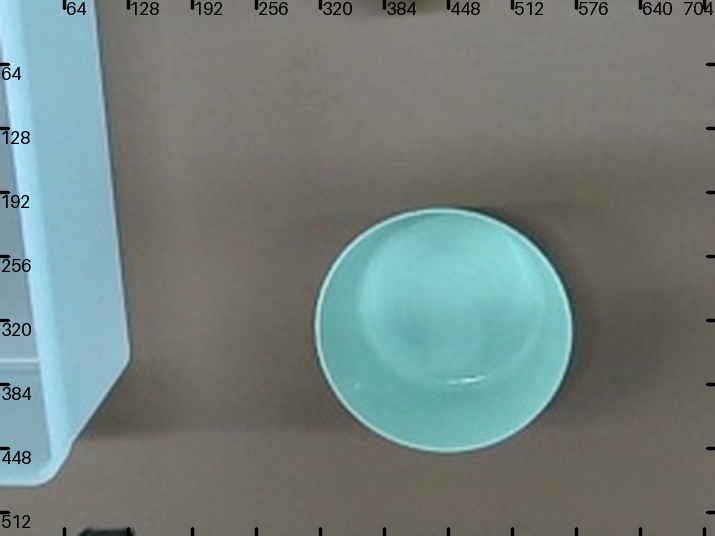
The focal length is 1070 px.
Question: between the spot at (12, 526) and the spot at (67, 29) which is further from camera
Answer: The spot at (12, 526).

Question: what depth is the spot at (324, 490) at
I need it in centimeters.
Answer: 59.1 cm.

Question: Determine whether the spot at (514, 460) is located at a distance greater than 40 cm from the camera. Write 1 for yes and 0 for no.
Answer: 1

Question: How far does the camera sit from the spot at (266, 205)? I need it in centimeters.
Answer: 54.9 cm.

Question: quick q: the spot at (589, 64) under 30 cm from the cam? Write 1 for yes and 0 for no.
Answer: 0

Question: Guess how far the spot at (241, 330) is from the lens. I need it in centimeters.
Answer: 57.1 cm.

